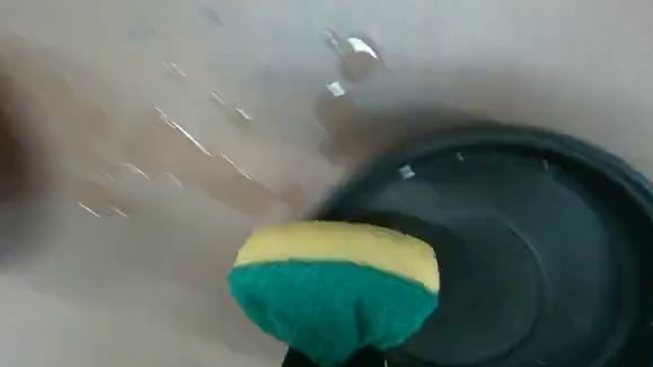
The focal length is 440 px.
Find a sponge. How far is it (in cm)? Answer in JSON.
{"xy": [336, 289], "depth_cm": 13.6}
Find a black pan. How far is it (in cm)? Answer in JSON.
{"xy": [559, 332], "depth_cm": 20.1}
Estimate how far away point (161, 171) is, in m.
0.207
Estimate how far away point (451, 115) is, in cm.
17.7
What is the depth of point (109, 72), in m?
0.193
